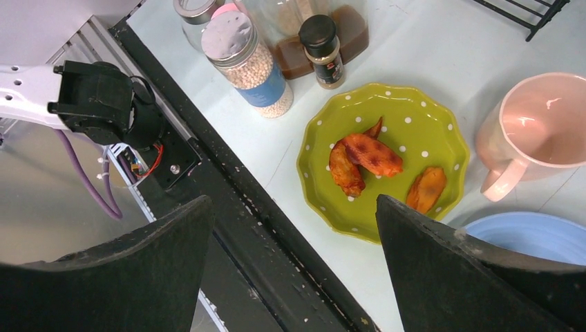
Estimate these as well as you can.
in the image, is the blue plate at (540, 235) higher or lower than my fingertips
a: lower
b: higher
a
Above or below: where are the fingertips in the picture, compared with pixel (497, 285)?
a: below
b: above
b
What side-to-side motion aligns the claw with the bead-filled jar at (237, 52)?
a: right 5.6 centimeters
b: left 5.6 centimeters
b
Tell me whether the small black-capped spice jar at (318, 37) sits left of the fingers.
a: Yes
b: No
b
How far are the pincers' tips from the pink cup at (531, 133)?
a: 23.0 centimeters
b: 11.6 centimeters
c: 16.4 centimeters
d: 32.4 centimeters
d
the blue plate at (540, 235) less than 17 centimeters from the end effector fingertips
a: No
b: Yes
a
